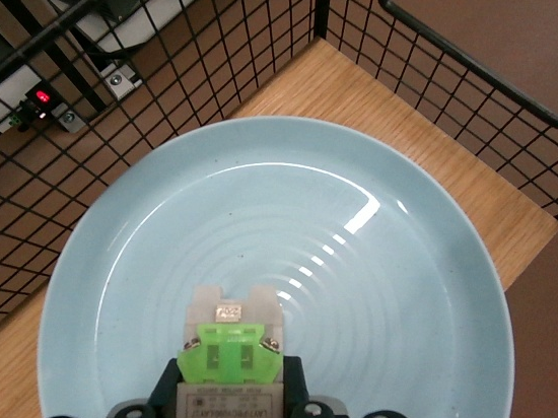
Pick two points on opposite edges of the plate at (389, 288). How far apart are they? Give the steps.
True size ≈ 17.9 cm
Edge pixels: (61, 257), (506, 307)
Size in the image = √((506 - 61)² + (307 - 257)²) = 448 px
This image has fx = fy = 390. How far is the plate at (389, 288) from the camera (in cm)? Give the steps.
Distance = focal length · true size / size in the image = 390 · 17.9 / 448 = 15.6 cm
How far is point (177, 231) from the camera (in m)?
0.18
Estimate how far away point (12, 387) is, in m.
0.18
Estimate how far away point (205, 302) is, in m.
0.15
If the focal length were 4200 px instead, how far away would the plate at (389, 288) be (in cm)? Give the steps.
Distance = focal length · true size / size in the image = 4200 · 17.9 / 448 = 167.8 cm
